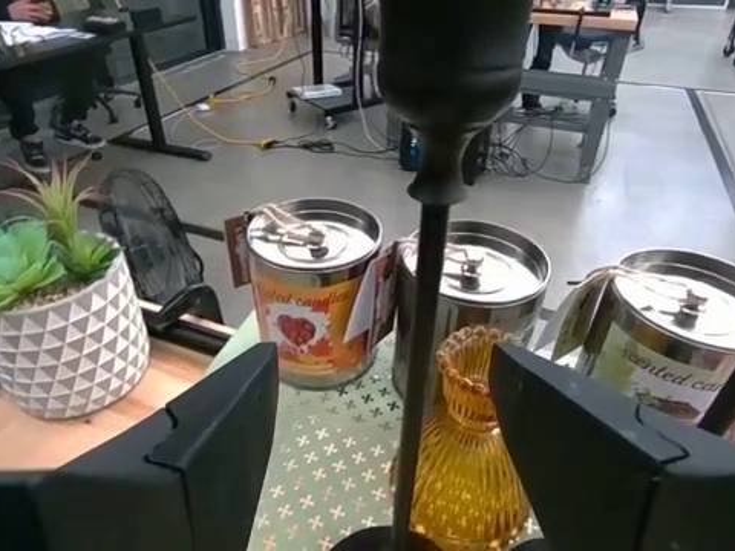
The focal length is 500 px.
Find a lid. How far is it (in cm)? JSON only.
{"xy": [311, 234], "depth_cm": 28.2}
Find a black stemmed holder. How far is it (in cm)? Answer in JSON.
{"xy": [450, 48], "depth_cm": 7.5}
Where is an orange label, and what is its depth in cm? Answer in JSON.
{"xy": [303, 312], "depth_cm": 26.8}
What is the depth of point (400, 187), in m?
2.909
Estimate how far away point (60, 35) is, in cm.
235.3
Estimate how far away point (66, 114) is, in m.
3.053
